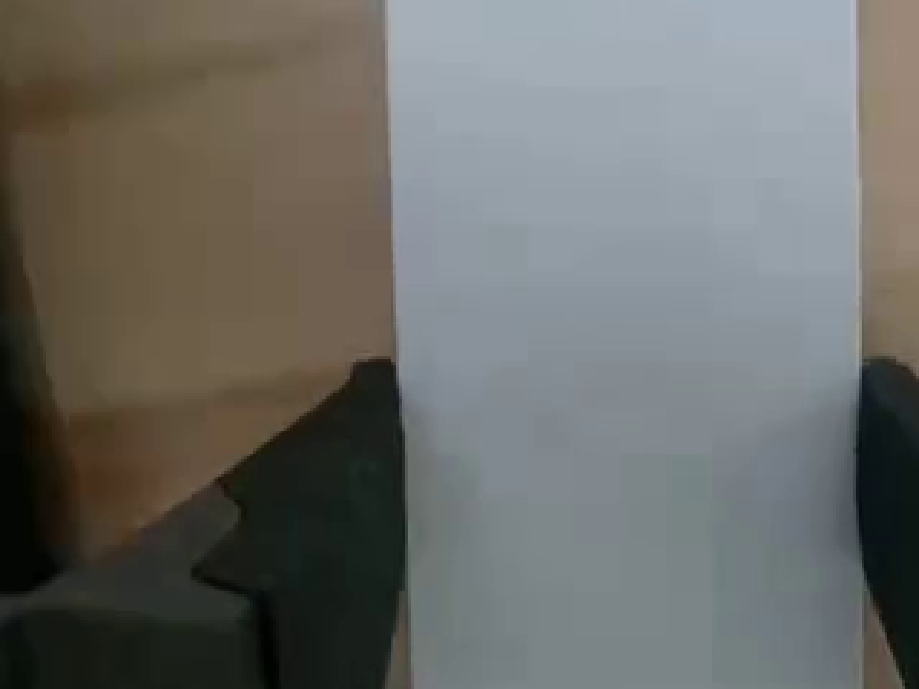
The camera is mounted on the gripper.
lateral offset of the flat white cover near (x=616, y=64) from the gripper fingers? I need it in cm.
left by 0.1 centimeters
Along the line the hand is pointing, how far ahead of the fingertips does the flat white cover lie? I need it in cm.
1.1 centimeters
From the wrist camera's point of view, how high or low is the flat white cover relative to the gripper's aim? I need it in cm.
up by 3.8 centimeters
